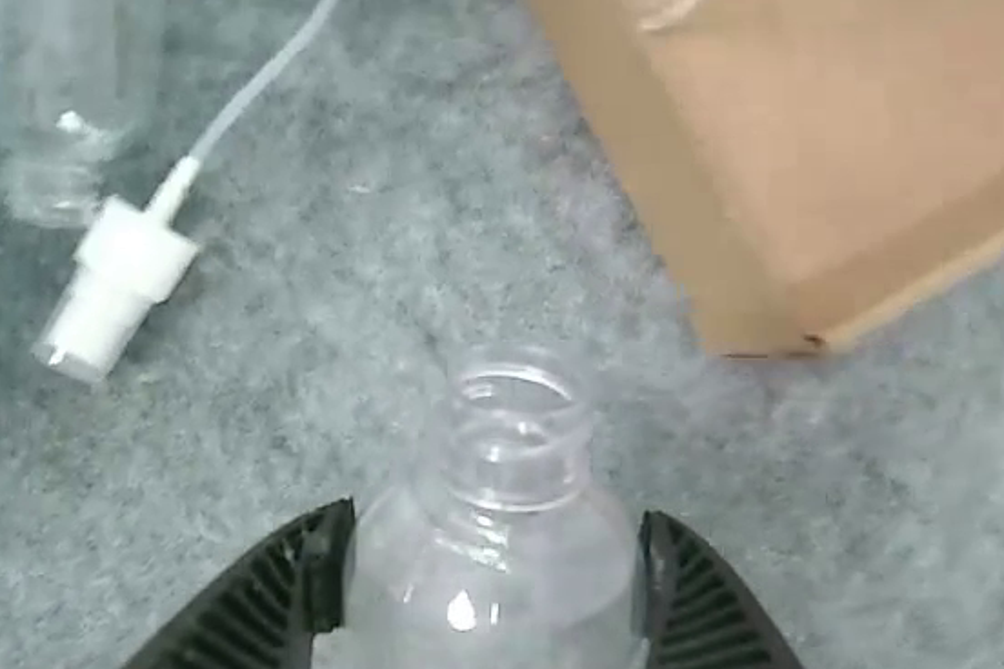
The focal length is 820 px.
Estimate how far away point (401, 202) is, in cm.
22.0
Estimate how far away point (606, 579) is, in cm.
12.3
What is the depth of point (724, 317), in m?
0.22
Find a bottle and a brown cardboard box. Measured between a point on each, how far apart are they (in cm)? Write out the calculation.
Bottle: pixel (86, 19), depth ≈ 20.6 cm
Brown cardboard box: pixel (817, 144), depth ≈ 23.5 cm
Gap in the image plane ≈ 19.7 cm
Depth gap = 23.5 - 20.6 = 2.9 cm
Straight-line distance = sqrt(gap in the image plane^2 + depth gap^2) = sqrt(19.7^2 + 2.9^2) = 19.9 cm
